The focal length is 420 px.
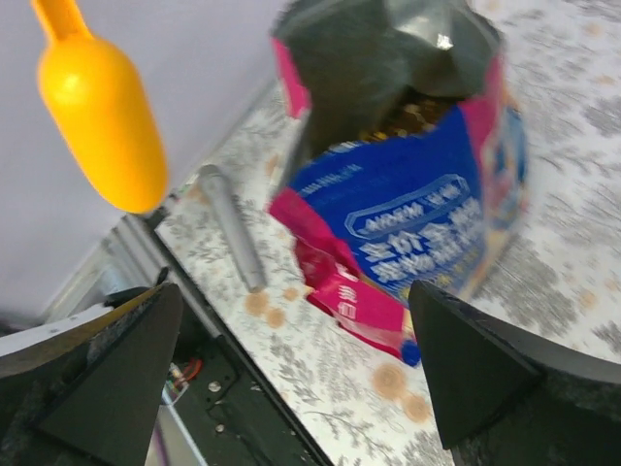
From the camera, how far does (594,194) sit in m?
0.469

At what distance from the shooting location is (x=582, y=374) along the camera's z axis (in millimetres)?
68

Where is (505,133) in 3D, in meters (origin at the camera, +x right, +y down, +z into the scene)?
(0.115, -0.059, 0.251)

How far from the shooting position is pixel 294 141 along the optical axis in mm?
256

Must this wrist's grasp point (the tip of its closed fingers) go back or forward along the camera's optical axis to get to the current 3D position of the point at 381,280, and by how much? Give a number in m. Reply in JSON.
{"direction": "forward", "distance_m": 0.162}

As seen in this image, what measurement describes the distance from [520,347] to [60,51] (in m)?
0.271

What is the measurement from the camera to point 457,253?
11.62 inches

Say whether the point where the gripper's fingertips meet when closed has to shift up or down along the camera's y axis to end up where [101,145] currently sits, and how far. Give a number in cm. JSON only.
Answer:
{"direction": "up", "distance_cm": 7.4}

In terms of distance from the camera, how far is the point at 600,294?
434 mm

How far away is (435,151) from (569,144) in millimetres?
371

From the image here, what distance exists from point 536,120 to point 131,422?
1.844 feet

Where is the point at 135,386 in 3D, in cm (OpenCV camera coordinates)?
(-4.5, 4.0, 10.6)

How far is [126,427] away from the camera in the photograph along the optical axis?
100mm

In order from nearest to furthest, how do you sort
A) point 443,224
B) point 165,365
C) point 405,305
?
1. point 165,365
2. point 443,224
3. point 405,305

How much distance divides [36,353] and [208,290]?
57.0 cm

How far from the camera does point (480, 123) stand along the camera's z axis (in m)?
0.218

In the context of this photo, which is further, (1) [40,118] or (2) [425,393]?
(1) [40,118]

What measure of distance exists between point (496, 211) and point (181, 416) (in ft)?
1.644

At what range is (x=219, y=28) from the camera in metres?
0.698

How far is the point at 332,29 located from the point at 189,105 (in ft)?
1.570

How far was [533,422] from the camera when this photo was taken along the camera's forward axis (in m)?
0.072

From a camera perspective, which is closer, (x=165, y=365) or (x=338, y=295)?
(x=165, y=365)

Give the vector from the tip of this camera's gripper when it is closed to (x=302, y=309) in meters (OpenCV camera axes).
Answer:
(-0.006, 0.083, 0.417)

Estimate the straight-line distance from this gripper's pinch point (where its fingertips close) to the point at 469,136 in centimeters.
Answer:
13.3

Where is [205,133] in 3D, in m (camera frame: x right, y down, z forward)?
(-0.201, -0.189, 0.793)

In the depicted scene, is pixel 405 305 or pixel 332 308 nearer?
pixel 405 305

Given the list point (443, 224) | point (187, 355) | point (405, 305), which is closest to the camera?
point (443, 224)
